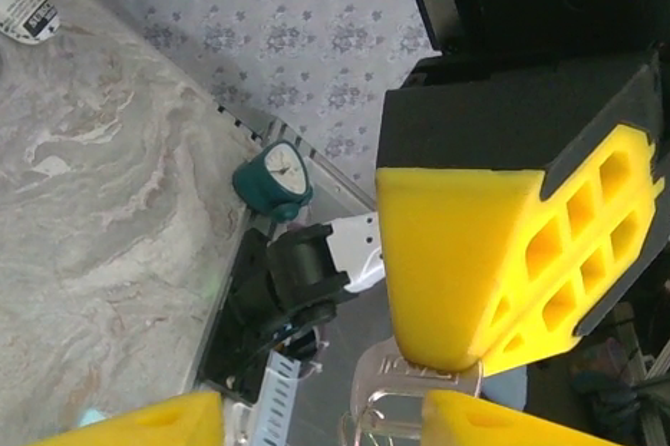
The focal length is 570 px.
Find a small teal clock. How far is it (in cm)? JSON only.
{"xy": [273, 187], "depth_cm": 66.7}
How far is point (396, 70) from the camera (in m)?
0.744
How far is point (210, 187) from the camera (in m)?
0.659
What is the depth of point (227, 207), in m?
0.664
